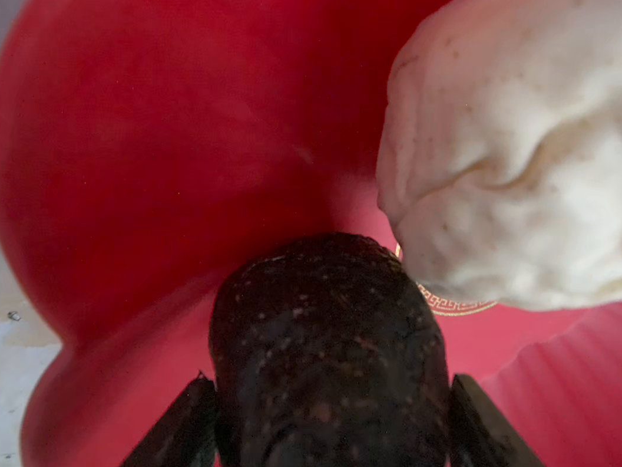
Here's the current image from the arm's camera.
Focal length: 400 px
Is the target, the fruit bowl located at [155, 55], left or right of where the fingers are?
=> Left
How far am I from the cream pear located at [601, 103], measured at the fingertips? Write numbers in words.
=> Eight centimetres
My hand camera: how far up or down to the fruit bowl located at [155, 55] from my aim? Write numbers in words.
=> Eight centimetres up
